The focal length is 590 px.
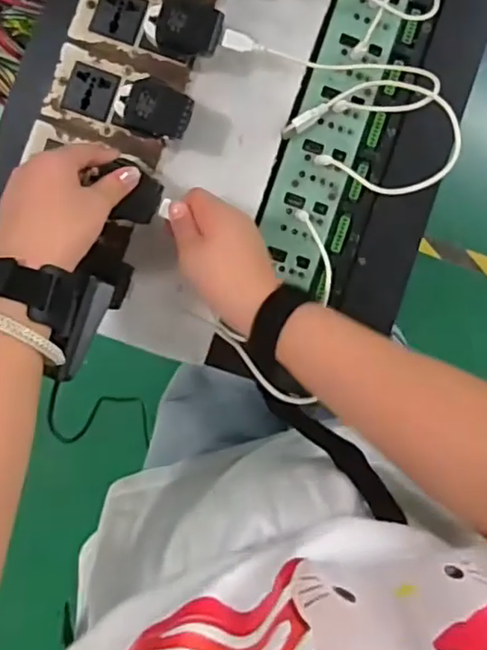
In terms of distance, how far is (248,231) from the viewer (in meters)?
0.432

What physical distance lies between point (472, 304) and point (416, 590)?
43.20 inches

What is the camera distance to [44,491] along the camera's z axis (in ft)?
2.141

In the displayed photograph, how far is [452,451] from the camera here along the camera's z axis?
383 millimetres

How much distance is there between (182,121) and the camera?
439 mm

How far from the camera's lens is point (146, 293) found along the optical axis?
507 mm

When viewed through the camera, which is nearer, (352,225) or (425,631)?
(425,631)

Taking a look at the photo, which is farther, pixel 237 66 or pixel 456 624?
pixel 237 66

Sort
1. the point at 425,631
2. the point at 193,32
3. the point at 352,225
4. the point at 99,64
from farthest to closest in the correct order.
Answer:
1. the point at 352,225
2. the point at 99,64
3. the point at 193,32
4. the point at 425,631

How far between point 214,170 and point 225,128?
0.038m

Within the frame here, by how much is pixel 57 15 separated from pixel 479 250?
3.804 ft

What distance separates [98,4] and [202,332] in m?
0.293

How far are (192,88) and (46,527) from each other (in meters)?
0.451

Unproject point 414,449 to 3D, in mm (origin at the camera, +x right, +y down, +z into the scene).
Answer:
(107, 72, 397)

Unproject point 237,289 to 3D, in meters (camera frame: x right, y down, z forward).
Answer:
(-0.004, -0.027, 0.410)

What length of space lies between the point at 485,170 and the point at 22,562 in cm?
116.1

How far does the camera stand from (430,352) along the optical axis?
137.8cm

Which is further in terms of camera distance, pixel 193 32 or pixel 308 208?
pixel 308 208

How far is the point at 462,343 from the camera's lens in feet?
4.363

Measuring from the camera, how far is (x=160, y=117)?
0.436 meters

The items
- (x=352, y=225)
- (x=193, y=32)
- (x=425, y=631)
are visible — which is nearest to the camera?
(x=425, y=631)

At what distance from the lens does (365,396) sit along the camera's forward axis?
413 mm

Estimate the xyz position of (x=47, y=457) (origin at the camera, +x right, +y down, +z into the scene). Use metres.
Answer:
(-0.198, 0.123, 0.656)
